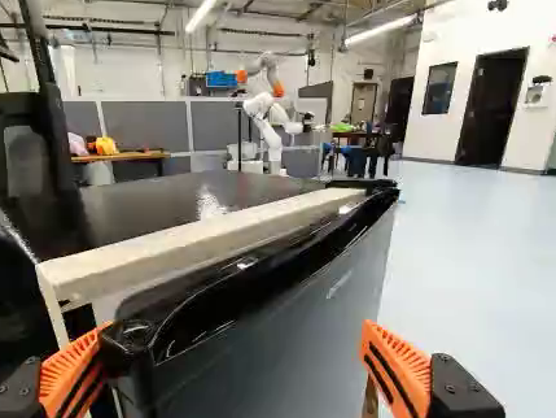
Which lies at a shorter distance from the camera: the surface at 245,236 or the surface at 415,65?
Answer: the surface at 245,236
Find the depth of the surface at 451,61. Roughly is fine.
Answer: 6.7 m
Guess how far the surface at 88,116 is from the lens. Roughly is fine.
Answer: 2.6 m
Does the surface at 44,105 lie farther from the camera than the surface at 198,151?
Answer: no
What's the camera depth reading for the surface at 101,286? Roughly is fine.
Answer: 0.2 m
